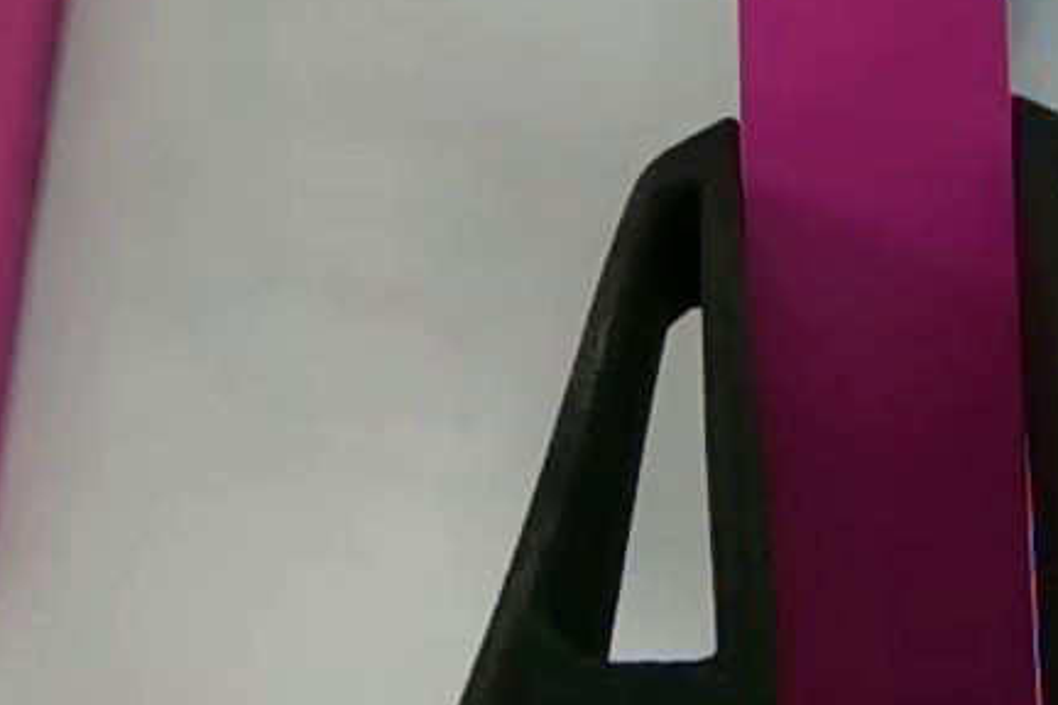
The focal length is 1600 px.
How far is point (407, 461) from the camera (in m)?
0.196
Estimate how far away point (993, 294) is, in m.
0.118
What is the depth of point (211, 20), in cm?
20.4
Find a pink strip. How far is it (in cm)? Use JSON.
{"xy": [873, 72], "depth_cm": 11.9}
